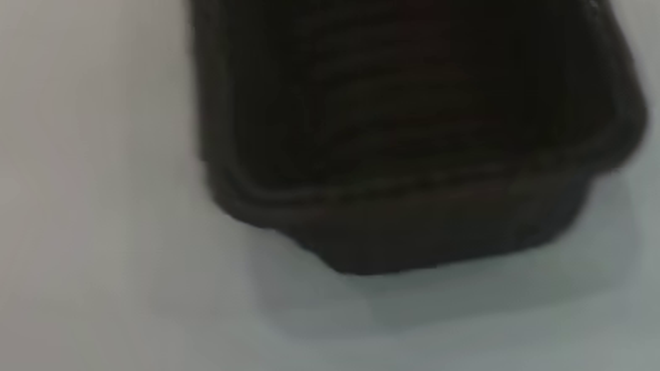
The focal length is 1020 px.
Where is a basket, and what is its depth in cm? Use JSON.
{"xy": [398, 69], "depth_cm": 57.9}
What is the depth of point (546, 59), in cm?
52.9
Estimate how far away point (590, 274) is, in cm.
52.5
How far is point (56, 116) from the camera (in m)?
0.581
